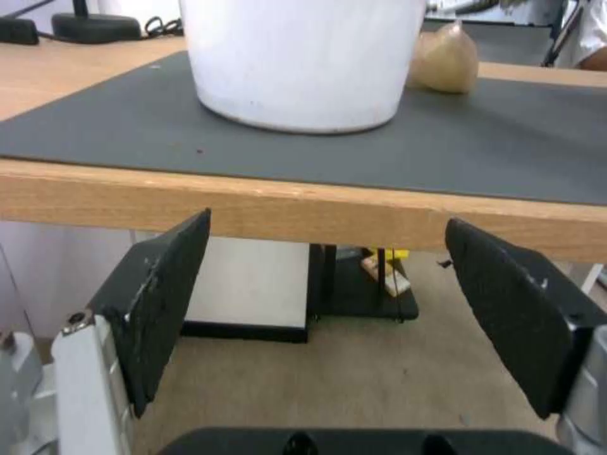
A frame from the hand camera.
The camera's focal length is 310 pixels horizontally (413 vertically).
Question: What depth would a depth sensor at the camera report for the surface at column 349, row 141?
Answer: 23.1 cm

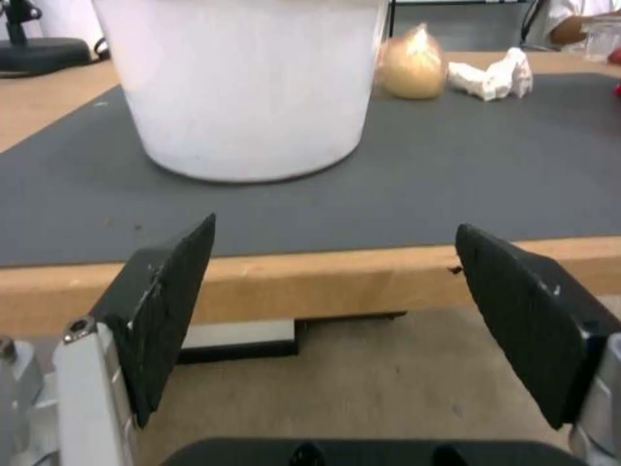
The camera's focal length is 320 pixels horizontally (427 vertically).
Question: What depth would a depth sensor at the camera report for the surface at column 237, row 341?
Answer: 108.9 cm

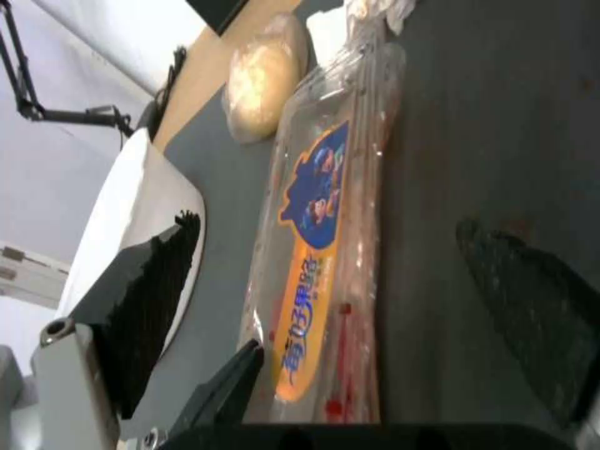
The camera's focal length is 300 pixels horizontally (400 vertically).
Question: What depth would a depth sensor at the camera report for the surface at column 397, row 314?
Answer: 17.6 cm

